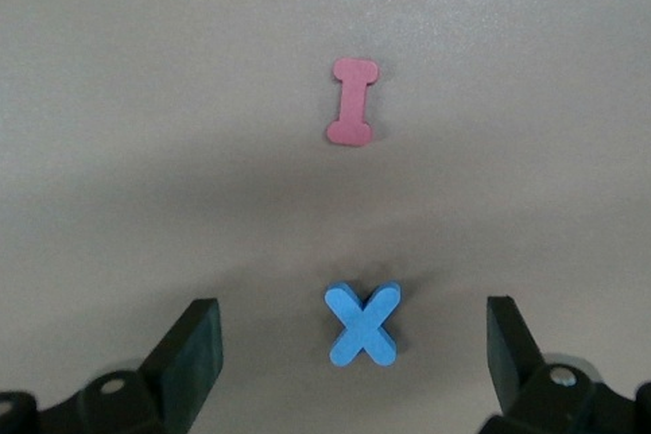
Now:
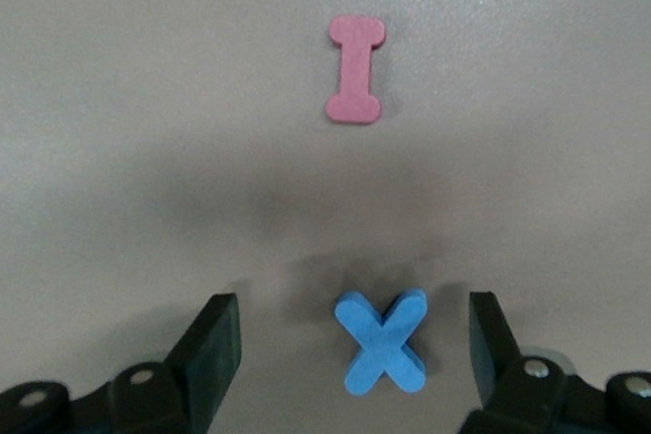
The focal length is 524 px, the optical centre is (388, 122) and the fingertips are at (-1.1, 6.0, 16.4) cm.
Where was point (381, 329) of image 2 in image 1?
[362, 313]
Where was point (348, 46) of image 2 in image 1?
[347, 82]
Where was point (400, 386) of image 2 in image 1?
[375, 360]
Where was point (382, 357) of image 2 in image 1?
[361, 336]
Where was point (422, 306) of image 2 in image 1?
[396, 296]
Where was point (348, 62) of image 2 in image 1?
[347, 95]
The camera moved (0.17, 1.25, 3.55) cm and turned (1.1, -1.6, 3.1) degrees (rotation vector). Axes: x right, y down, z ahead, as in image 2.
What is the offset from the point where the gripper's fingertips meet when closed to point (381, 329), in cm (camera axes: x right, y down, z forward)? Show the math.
In image 1: (362, 313)
Lens distortion: small
With the camera's turn undone = (362, 313) rotated by (-1.1, 1.6, -3.1) degrees = (387, 325)
Parallax in x = 387 - 381 = 6 px, too small to triangulate
Depth: about 16.3 cm
Right of the camera = (x - centre x) * depth / focal length = (381 - 388) * 16.3 / 524 = -0.2 cm
Down from the camera = (y - centre y) * depth / focal length = (329 - 122) * 16.3 / 524 = 6.4 cm
From the fingertips = (right, down, depth) - fingertips = (-0.2, 6.4, 16.3) - (-1.1, 6.0, 16.4) = (0.9, 0.4, -0.1) cm
Would closing now pinch that exact spot? yes
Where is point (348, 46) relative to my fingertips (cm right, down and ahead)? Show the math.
In image 1: (347, 82)
Lens distortion: small
With the camera's turn undone = (347, 82) rotated by (-1.1, 1.6, -3.1) degrees = (360, 94)
Parallax in y = 94 - 46 = 48 px
Pixels from centre = 94 - 122 = -28 px
Depth = (focal length * move down - pixels from centre * move ahead) / parallax = (524 * 1.25 - (-28) * 3.55) / 48 = (655 - (-99.4)) / 48 = 754.4 / 48 = 15.7 cm
Right of the camera = (x - centre x) * depth / focal length = (348 - 388) * 15.7 / 524 = -1.2 cm
Down from the camera = (y - centre y) * depth / focal length = (46 - 122) * 15.7 / 524 = -2.3 cm
From the fingertips = (right, down, depth) - fingertips = (-1.2, -2.3, 15.7) - (-1.1, 6.0, 16.4) = (-0.1, -8.3, -0.7) cm
Would closing now pinch that exact spot? no
